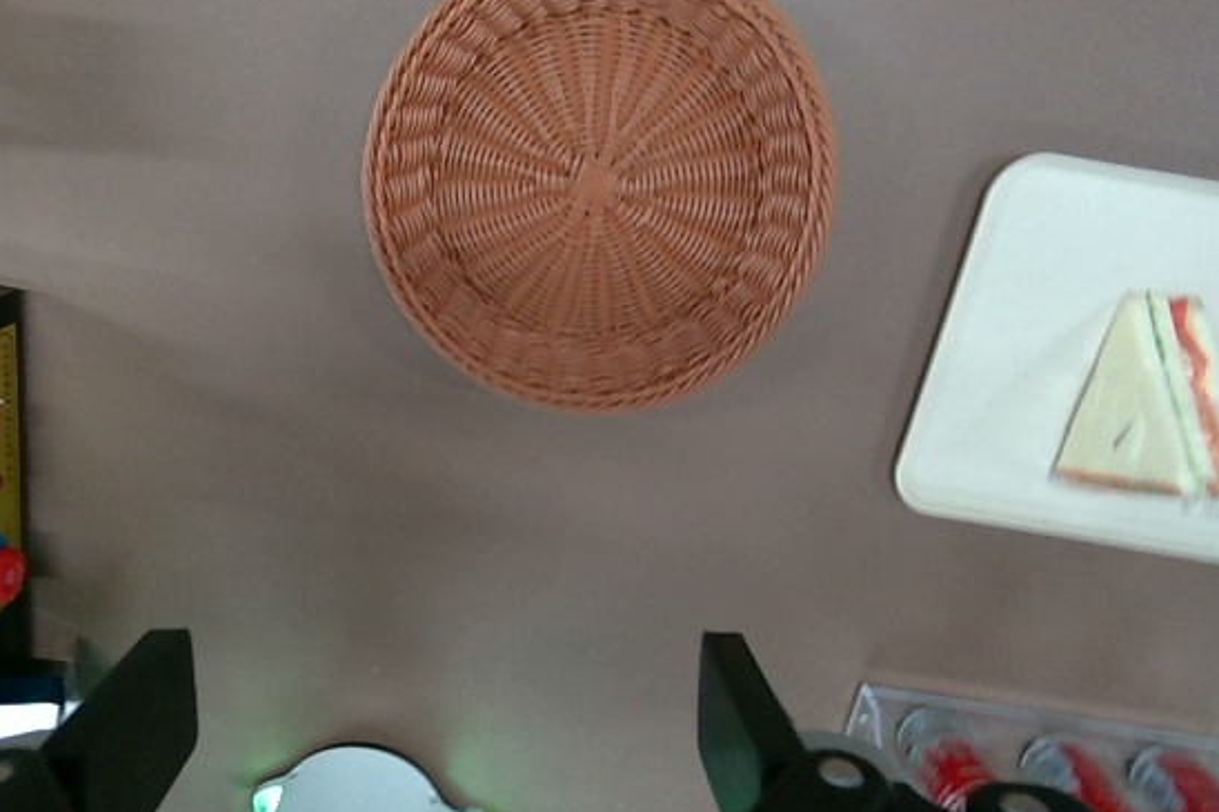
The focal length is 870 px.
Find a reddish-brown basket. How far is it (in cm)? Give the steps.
Position in the image: (601, 170)
Edges: (432, 343), (770, 4)
Size in the image = √((770 − 432)² + (343 − 4)²) = 479 px
Physical size ≈ 29.1 cm
Distance from the camera = focal length × physical size ÷ size in the image = 870 × 29.1 ÷ 479 = 52.9 cm
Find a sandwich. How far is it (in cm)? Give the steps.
Position in the image: (1142, 426)
Edges: (1138, 294), (1138, 490)
Size in the image = 490 − 294 = 196 px
Physical size ≈ 13.7 cm
Distance from the camera = focal length × physical size ÷ size in the image = 870 × 13.7 ÷ 196 = 60.8 cm
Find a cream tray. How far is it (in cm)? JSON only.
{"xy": [1046, 337], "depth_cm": 60.8}
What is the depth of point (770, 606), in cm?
68.9
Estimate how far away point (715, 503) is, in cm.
66.3
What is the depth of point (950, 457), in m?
0.64
